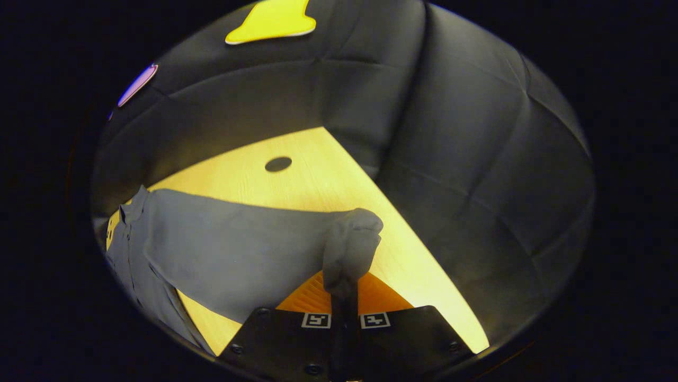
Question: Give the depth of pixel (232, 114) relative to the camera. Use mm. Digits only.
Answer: 268

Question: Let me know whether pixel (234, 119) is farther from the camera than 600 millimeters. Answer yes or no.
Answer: No

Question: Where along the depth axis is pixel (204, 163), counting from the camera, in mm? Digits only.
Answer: 333

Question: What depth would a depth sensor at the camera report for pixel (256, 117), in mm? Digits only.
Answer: 306

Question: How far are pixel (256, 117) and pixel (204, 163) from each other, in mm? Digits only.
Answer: 201

